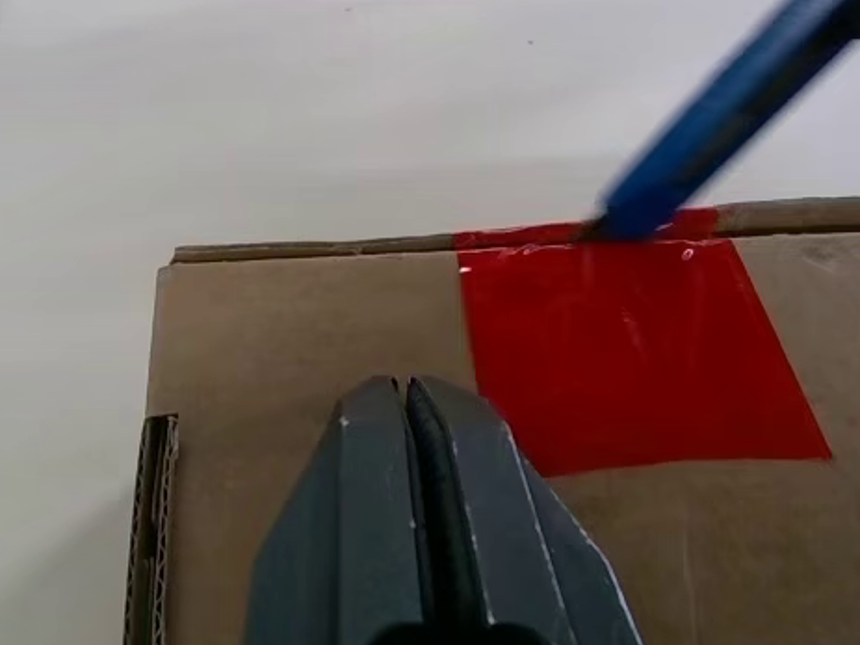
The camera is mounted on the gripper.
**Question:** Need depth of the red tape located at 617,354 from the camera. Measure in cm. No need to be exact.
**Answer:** 11 cm

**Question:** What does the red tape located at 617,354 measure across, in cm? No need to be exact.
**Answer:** 5 cm

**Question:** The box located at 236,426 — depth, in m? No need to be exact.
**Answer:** 0.10 m

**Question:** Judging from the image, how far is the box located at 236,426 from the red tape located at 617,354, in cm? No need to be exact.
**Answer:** 6 cm

